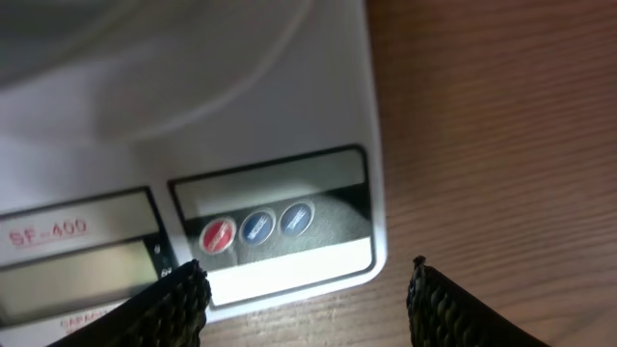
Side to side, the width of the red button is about 1.2 cm.
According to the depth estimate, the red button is 11.2 cm from the camera.
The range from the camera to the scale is 10.0 cm.
